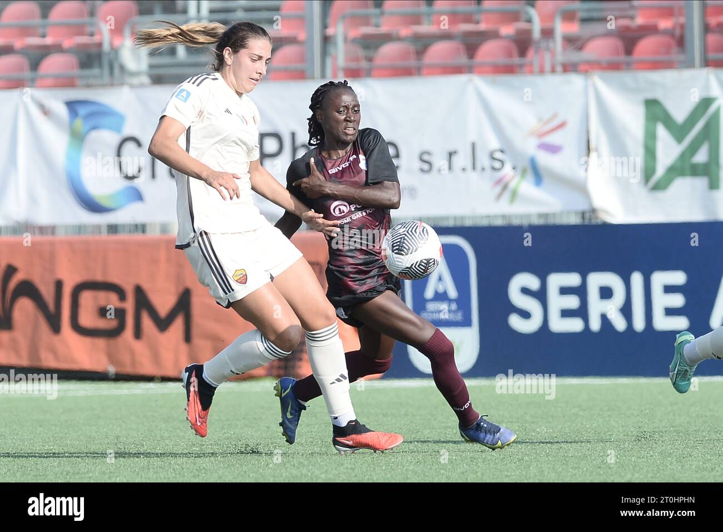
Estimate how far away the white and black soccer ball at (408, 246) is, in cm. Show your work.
Opposite edges: (381, 250), (442, 250)
True size ≈ 29.9 cm
Size in the image = 442 - 381 = 61 px
Focal length ≈ 1130 px
Distance from the camera = focal length · true size / size in the image = 1130 · 29.9 / 61 = 553.9 cm
